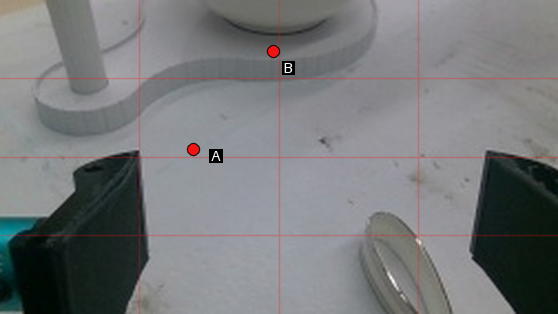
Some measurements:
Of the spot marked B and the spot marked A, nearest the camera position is the spot marked A.
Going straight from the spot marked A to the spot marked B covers 0.089 metres.
